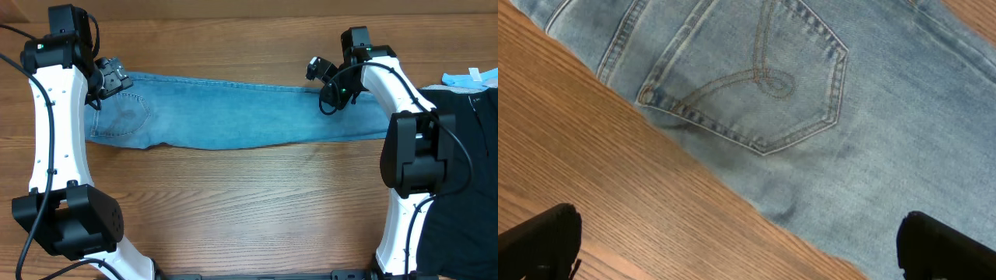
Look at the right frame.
How much further along its pointing direction must the tool tip go to reach the level of the back pocket at pixel (751, 52)?
1) 10.1 cm 2) 42.4 cm 3) 20.7 cm
3)
sideways move needed to align with the back pocket at pixel (751, 52)?
Right: 0.8 cm
